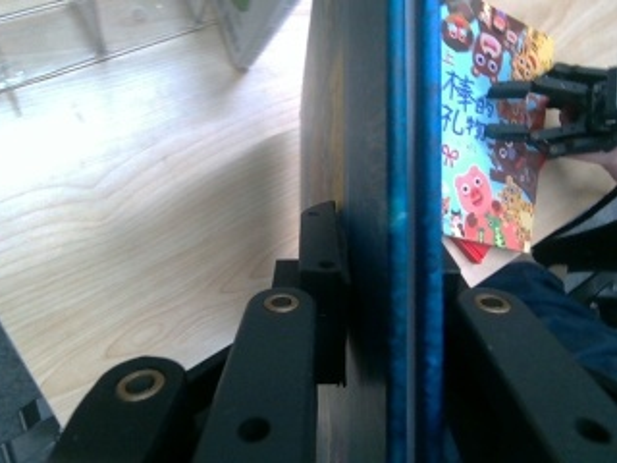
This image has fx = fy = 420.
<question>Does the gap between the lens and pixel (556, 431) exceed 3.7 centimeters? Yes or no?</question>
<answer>Yes.</answer>
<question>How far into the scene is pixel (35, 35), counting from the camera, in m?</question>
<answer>0.303 meters.</answer>
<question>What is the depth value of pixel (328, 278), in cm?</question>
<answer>8.5 centimeters.</answer>
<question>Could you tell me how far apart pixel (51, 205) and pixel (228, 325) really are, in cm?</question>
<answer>16.2 centimeters.</answer>
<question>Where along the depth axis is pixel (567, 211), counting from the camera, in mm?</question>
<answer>522 millimeters.</answer>
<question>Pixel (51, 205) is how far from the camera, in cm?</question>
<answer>30.6 centimeters.</answer>
